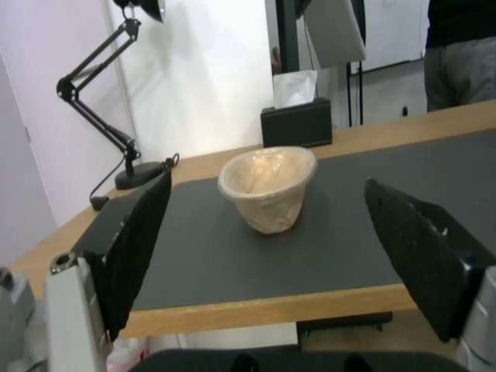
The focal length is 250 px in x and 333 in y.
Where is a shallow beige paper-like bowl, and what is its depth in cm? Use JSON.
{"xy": [264, 181], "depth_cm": 45.5}
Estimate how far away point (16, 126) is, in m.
0.90
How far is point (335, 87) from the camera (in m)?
2.84
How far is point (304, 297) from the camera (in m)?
0.28
